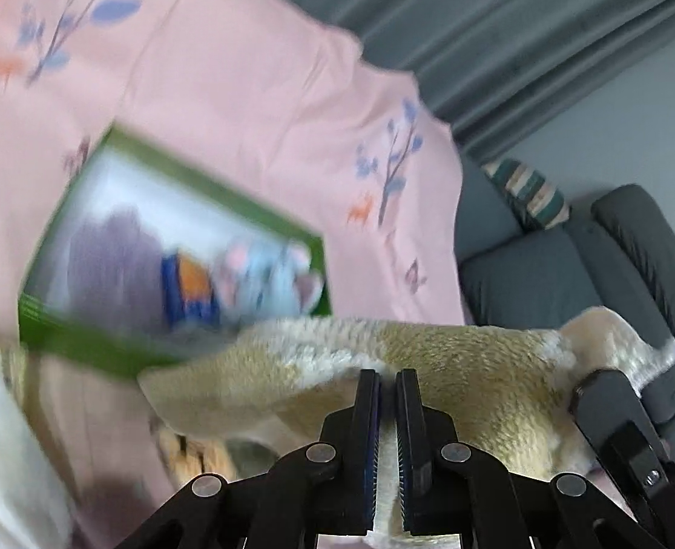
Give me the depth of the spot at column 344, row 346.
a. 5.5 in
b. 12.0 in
a

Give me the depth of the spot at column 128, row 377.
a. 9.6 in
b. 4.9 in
a

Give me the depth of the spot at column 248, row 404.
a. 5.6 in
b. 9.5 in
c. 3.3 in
a

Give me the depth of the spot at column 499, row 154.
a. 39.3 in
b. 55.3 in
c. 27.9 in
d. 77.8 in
b

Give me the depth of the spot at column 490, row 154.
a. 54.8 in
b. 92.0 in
a

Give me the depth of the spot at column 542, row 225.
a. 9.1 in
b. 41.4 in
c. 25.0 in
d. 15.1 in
b

